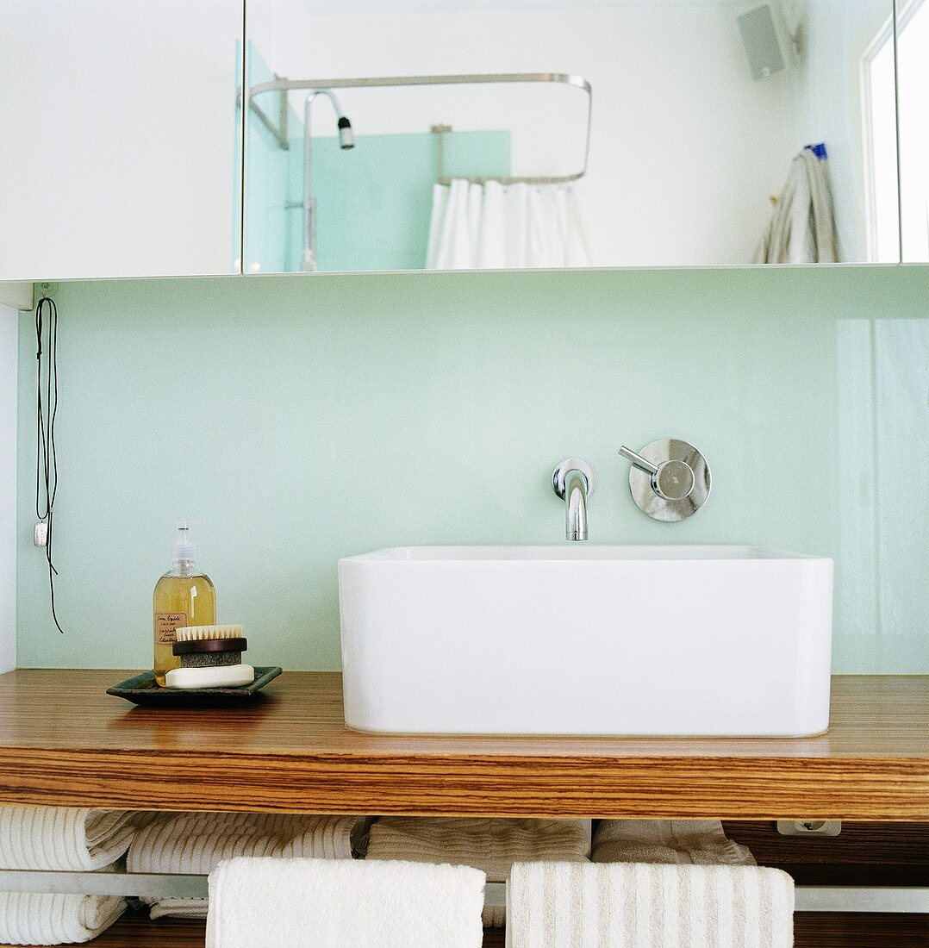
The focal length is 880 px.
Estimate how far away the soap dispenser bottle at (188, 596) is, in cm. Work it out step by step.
Edges: (177, 528), (180, 666)
Physical size ≈ 18.7 cm
Apparent size = √((180 - 177)² + (666 - 528)²) = 138 px
Depth = focal length × physical size / apparent size = 880 × 18.7 / 138 = 119.2 cm
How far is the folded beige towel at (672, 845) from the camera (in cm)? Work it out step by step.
Edges: (592, 846), (748, 849)
Physical size ≈ 19.3 cm
Apparent size = √((748 - 592)² + (849 - 846)²) = 156 px
Depth = focal length × physical size / apparent size = 880 × 19.3 / 156 = 108.9 cm
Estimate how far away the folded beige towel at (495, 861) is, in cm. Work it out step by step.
Edges: (365, 855), (587, 859)
Physical size ≈ 26.6 cm
Apparent size = √((587 - 365)² + (859 - 855)²) = 222 px
Depth = focal length × physical size / apparent size = 880 × 26.6 / 222 = 105.4 cm
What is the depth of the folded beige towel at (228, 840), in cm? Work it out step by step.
Edges: (127, 856), (353, 856)
Physical size ≈ 27.2 cm
Apparent size = 353 - 127 = 226 px
Depth = focal length × physical size / apparent size = 880 × 27.2 / 226 = 105.9 cm
